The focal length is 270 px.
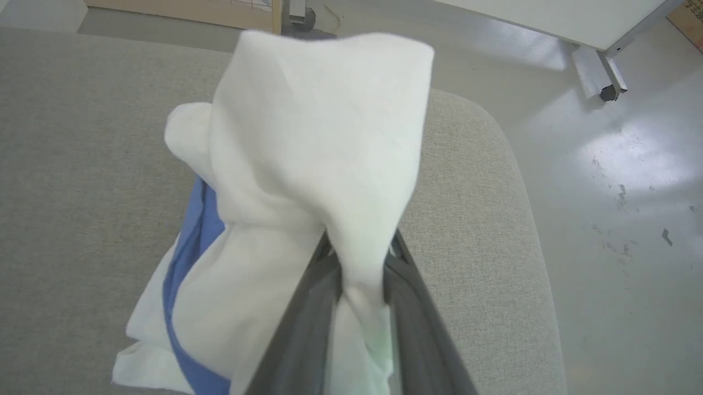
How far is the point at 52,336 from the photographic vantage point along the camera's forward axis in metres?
0.141

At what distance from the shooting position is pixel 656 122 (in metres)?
1.036

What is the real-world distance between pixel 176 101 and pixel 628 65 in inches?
67.63

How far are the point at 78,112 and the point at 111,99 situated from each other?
0.024m

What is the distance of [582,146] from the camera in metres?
0.882

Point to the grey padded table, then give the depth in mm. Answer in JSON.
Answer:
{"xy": [82, 137], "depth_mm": 186}

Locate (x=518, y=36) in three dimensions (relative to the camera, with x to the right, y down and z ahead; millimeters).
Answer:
(634, -618, 1020)

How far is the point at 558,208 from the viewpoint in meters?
0.759

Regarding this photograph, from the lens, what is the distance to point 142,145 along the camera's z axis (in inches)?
7.69

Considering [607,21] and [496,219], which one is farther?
[607,21]

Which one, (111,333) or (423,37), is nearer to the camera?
(111,333)

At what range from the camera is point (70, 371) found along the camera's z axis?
138 millimetres

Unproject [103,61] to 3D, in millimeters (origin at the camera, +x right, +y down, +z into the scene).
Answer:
(-209, -114, 217)

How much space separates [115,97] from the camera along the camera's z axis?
0.675ft

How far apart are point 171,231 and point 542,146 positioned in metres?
0.991

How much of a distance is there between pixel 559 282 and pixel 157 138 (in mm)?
827

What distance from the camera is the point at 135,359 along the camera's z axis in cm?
14.3

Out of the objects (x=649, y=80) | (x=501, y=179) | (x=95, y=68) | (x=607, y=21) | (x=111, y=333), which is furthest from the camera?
(x=649, y=80)

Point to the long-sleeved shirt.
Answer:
(319, 120)
